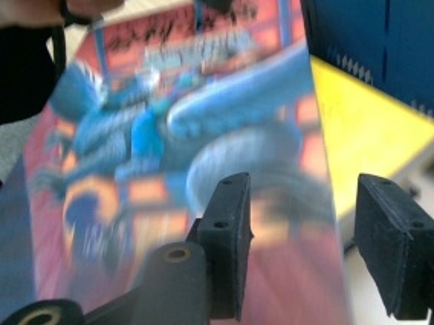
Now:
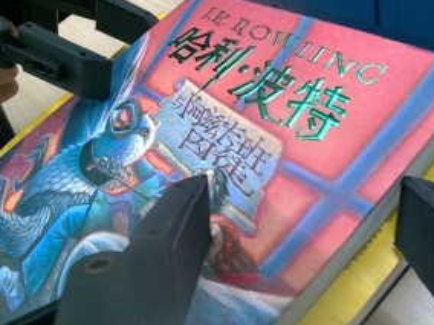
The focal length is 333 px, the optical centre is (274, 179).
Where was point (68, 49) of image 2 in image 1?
moved
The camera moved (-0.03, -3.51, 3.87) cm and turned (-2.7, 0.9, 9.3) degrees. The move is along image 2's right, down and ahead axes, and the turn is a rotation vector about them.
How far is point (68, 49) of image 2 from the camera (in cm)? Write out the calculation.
Same point in image 1: it moved, so can't triangulate
Depth ~ 15.1 cm
